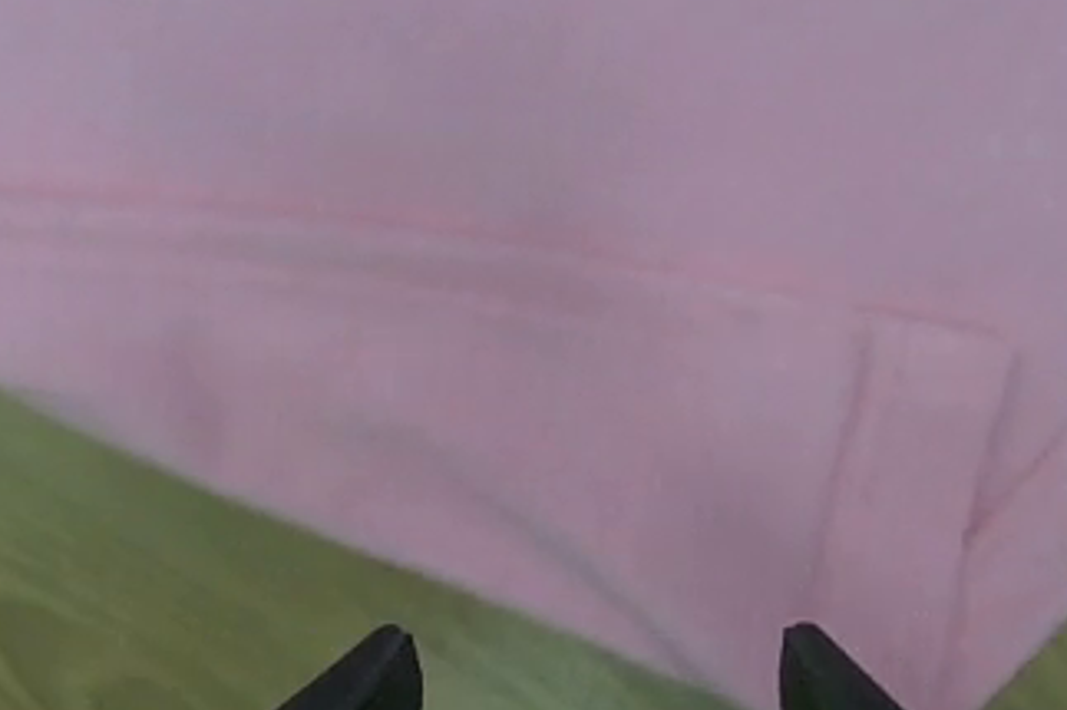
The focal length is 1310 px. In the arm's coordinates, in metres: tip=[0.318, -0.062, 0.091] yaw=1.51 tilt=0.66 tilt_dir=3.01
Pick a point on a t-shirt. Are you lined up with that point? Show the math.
T-shirt: at (705, 163)
Spot straight below the gripper: (590, 509)
Offset right in the picture ≈ 0.020 m
Offset up in the picture ≈ 0.056 m
Picture right, in the arm's axes = (cos(yaw), sin(yaw)) = (cos(1.51), sin(1.51)) = (0.061, 0.998)
Picture up, in the arm's axes = (-sin(yaw), cos(yaw)) = (-0.998, 0.061)
Move = offset right × picture right + offset up × picture up = 0.020 × (0.061, 0.998) + 0.056 × (-0.998, 0.061) = (-0.055, 0.023) m
New position = tip + move = (0.318, -0.062) + (-0.055, 0.023) = (0.263, -0.039) m
Distance to move = √((-0.055)² + 0.023²) = 0.060 m
Lined up (within 0.02 m)? 0.060 ≥ 0.02, so no
